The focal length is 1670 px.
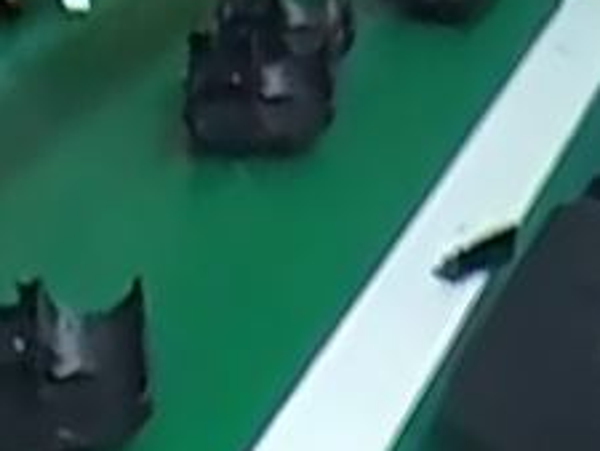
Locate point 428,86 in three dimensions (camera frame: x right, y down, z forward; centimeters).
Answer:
(6.0, -6.5, 78.7)

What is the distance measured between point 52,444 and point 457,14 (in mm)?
377

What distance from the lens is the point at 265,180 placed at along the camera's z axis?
0.731 meters

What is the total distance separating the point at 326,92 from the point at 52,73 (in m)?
0.211

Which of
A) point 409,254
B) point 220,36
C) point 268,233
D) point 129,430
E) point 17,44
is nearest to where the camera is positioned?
point 129,430

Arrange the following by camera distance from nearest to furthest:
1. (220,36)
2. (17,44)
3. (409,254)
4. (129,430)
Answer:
1. (129,430)
2. (409,254)
3. (220,36)
4. (17,44)

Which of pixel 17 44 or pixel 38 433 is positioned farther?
pixel 17 44

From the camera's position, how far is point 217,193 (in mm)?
733

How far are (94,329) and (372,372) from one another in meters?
0.131

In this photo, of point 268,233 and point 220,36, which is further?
point 220,36

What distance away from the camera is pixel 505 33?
2.780 ft

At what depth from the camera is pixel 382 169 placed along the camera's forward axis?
739 millimetres

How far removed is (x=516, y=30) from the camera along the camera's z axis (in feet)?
2.791

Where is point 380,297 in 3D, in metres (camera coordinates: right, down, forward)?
(0.032, 0.029, 0.664)

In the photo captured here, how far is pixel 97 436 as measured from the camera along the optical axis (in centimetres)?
55.5

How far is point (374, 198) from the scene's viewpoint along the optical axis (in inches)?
28.84

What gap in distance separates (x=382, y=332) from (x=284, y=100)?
137 mm

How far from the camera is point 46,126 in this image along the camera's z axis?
0.907 m

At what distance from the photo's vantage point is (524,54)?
83.1 cm

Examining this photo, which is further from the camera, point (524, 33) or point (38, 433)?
point (524, 33)

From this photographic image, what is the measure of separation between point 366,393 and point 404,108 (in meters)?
0.149

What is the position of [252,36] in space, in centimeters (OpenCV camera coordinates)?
(-2.2, -8.8, 78.3)
